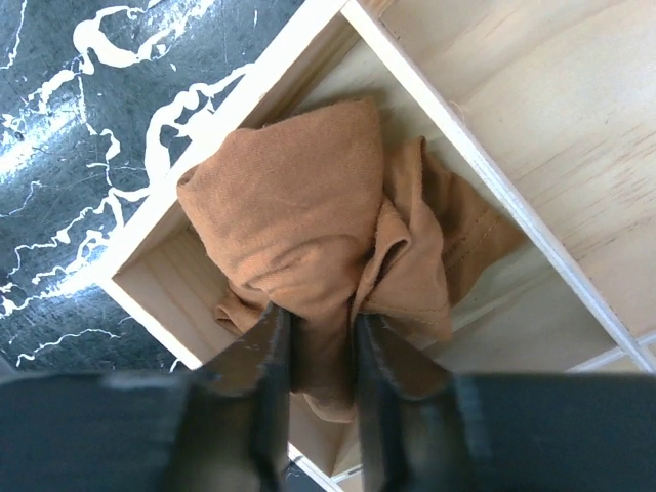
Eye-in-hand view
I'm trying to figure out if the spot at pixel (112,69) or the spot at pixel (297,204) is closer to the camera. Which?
Looks like the spot at pixel (297,204).

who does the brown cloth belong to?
can't tell from the photo

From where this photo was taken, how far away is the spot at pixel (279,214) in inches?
That's 4.2 inches.

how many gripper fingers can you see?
two fingers

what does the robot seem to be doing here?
it seems to be putting a piece of cloth into a wooden compartment or taking it out.

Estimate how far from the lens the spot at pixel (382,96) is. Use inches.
Roughly 5.1 inches.

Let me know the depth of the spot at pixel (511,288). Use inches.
It's about 5.8 inches away.

